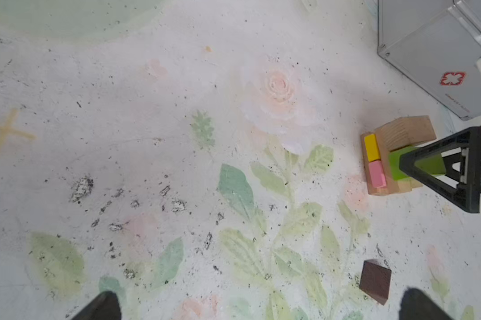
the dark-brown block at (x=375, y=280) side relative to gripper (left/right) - Right.
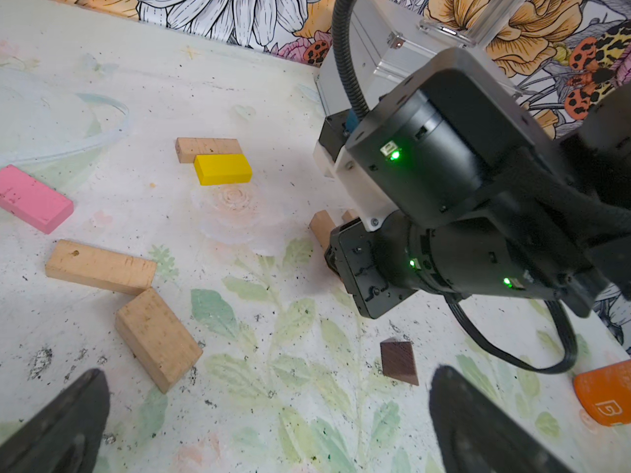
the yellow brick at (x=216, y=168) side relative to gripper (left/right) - Left.
